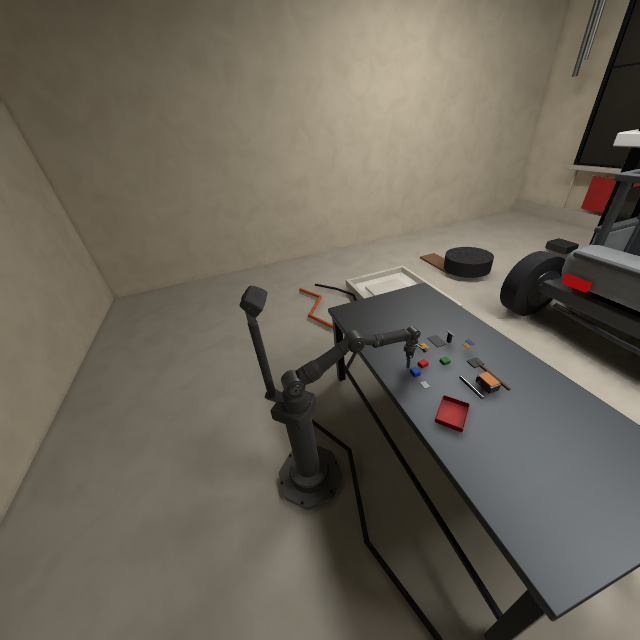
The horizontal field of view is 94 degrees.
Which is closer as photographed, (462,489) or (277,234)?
(462,489)

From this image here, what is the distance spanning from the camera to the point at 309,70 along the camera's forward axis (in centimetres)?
441.9

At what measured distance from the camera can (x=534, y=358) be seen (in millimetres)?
1883

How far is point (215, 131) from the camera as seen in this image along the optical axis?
4.419 metres

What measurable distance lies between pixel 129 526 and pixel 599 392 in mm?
3951

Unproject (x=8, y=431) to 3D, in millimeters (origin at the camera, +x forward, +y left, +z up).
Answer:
(2453, 2589, -927)

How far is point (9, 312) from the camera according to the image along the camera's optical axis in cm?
280.4

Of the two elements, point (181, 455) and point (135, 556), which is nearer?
point (135, 556)

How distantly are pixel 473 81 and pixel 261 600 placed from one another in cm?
754.1

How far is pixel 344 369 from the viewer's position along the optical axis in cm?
287.2

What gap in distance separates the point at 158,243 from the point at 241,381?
321.5 centimetres

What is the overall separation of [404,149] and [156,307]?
5.191 meters

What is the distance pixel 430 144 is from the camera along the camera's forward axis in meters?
5.607

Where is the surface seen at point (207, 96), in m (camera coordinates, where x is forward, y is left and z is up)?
(4.185, 1.595, 3.168)

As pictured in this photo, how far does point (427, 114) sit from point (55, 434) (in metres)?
7.000

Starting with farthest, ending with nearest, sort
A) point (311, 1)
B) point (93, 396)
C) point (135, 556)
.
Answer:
point (311, 1)
point (93, 396)
point (135, 556)

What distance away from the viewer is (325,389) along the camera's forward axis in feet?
9.706

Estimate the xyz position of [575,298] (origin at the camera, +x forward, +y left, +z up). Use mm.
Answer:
(2999, -2595, 218)

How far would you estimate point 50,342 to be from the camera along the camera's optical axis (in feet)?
10.657

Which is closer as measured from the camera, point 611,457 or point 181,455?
point 611,457

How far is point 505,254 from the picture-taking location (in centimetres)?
508.7

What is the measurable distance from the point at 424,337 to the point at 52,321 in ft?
13.171

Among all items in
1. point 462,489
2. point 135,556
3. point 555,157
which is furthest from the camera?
point 555,157
